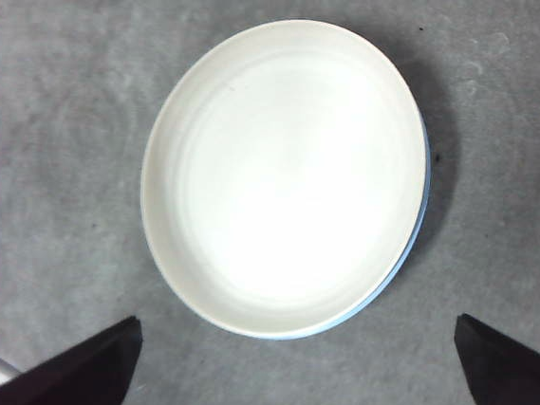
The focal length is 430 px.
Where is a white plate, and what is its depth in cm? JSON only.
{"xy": [285, 182], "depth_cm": 30.2}
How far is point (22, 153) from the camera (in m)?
0.451
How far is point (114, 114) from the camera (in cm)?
39.5
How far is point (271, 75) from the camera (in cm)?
30.8
